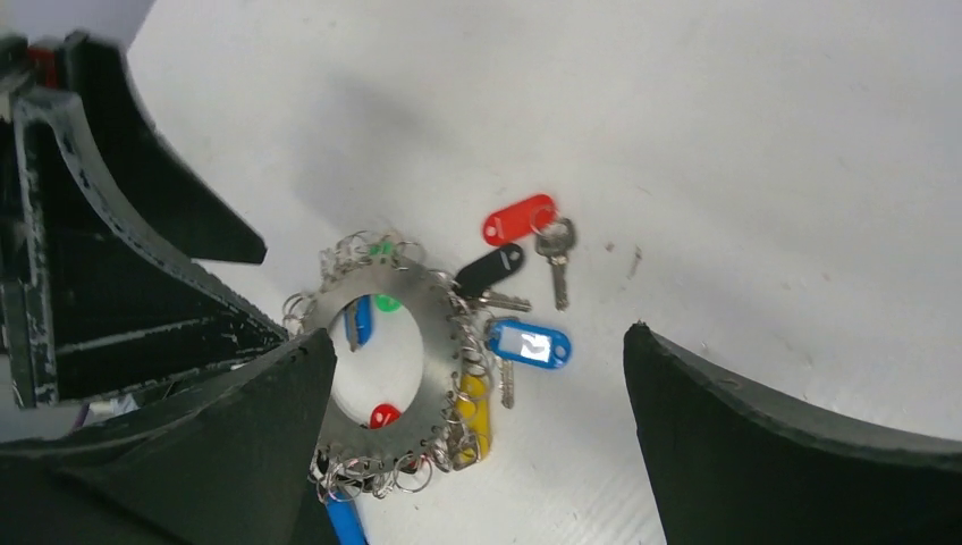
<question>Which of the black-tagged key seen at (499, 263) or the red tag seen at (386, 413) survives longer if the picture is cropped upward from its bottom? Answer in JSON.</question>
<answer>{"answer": "the black-tagged key"}</answer>
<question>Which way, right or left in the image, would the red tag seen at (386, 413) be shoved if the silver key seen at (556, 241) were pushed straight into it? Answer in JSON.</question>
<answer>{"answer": "left"}</answer>
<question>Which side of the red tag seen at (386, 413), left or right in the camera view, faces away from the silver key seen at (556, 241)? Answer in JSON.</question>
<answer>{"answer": "left"}</answer>
